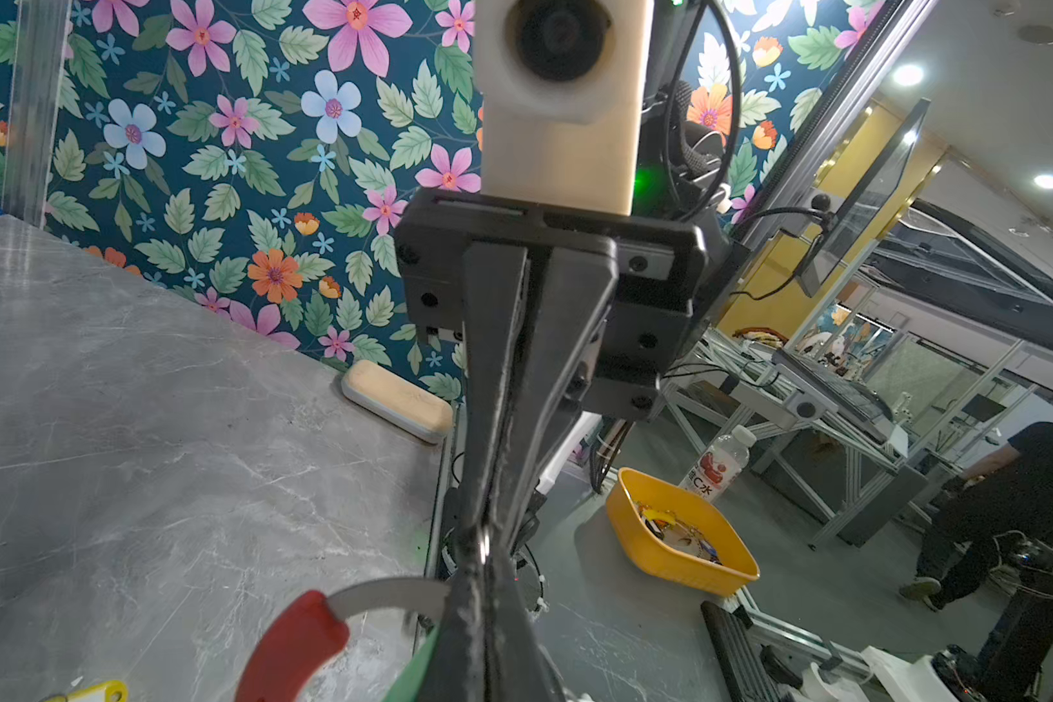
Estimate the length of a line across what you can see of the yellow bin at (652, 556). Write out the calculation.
Real size ≈ 25.9 cm
Edges: (606, 506), (759, 570)
Size in pixels = √((759 - 606)² + (570 - 506)²) = 166 px
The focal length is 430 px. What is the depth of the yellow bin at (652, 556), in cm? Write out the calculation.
Depth = focal length · real size / size in pixels = 430 · 25.9 / 166 = 67.1 cm
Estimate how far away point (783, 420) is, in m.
0.722
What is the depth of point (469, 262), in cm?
13.5
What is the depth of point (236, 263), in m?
0.715
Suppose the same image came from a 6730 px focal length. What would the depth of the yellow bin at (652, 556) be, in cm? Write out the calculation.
Depth = focal length · real size / size in pixels = 6730 · 25.9 / 166 = 1050.0 cm
